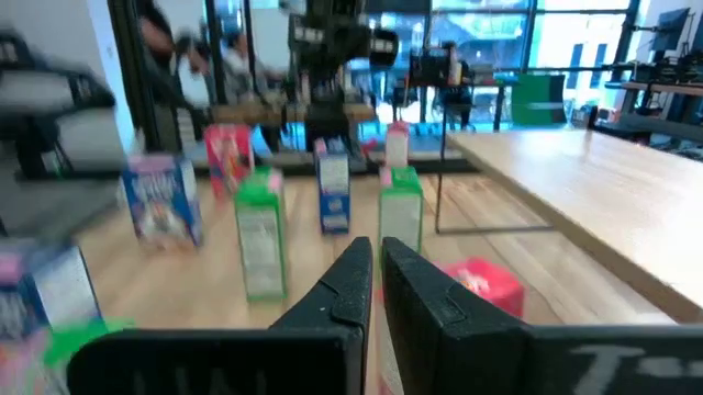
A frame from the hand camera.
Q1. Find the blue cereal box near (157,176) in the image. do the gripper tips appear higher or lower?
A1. In the image, the gripper tips appear lower than the blue cereal box near (157,176).

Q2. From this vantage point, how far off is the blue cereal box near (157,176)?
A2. Close to 0.433 metres.

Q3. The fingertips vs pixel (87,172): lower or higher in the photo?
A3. The fingertips are lower in the photo.

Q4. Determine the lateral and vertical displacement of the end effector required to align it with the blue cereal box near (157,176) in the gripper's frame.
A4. You'd move 0.246 metres to the left and 0.078 metres down.

